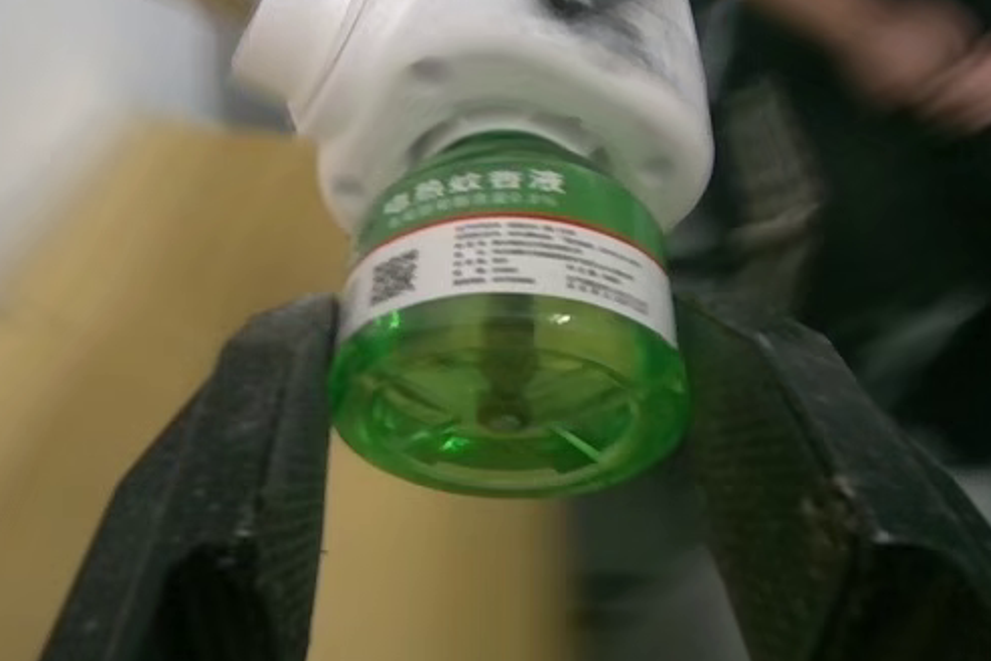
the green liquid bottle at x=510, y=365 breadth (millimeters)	36
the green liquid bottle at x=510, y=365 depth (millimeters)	82
